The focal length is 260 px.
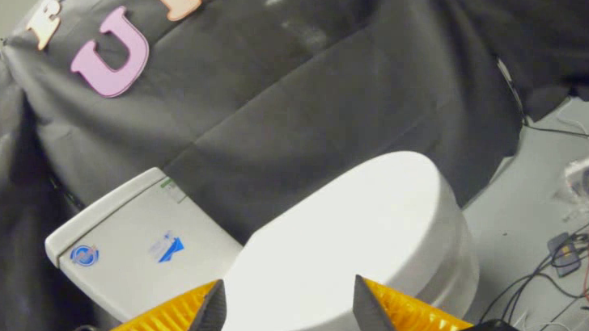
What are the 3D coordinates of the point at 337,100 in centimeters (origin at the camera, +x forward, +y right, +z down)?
(69.9, 11.8, -20.5)

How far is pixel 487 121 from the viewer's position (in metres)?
0.70

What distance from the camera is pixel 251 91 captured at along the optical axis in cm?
69.1

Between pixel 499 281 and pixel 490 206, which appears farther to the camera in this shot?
pixel 490 206

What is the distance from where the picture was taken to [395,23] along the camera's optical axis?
663 mm

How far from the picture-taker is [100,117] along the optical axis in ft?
2.25

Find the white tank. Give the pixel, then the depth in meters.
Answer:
(137,249), 0.397 meters

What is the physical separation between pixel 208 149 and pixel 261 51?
35.0cm

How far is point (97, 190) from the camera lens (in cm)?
69.1

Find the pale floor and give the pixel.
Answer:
[521,219]

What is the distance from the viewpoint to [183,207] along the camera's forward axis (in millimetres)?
540

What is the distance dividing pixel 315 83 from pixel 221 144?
1.054ft

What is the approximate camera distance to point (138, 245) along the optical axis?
0.40 metres

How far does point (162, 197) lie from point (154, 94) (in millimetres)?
387

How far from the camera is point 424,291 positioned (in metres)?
0.17

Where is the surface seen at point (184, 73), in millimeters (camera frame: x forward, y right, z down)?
(675, -312, -307)

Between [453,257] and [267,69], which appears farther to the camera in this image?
[267,69]

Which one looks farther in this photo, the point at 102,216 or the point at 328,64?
the point at 328,64

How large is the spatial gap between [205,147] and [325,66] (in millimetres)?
420
